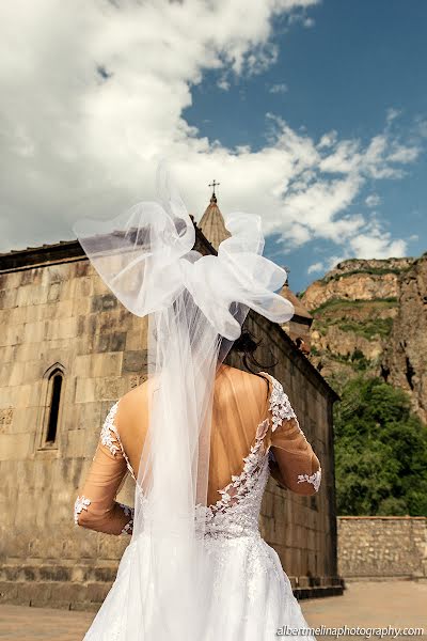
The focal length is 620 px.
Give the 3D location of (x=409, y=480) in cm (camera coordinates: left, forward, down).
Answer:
(-1332, 4206, 1085)

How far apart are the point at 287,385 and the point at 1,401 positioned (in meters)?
6.36

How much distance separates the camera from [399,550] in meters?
26.4

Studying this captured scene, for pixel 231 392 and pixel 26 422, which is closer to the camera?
pixel 231 392

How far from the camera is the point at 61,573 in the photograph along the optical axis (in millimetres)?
7875

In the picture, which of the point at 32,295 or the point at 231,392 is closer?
the point at 231,392

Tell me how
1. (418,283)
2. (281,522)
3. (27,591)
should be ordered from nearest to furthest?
1. (27,591)
2. (281,522)
3. (418,283)

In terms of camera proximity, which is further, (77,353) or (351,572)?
(351,572)

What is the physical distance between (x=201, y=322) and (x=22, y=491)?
7.37 meters

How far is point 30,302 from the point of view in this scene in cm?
972

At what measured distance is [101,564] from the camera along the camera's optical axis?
772cm

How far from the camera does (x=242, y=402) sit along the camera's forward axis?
6.38ft

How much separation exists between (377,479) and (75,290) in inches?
1309

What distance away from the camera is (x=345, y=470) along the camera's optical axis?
3800 centimetres

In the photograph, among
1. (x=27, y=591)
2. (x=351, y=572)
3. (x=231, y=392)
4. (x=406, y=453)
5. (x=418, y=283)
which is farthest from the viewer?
(x=418, y=283)

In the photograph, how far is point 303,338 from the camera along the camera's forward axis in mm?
22328

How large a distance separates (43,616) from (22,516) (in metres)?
2.13

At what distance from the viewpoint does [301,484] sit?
6.68 ft

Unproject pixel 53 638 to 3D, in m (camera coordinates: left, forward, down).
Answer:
(1.28, 4.96, 2.55)

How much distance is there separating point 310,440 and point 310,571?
295cm

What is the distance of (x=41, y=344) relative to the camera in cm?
940

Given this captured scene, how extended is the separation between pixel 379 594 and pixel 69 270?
11592mm

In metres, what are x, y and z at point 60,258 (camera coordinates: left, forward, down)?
(2.40, 9.68, -0.98)
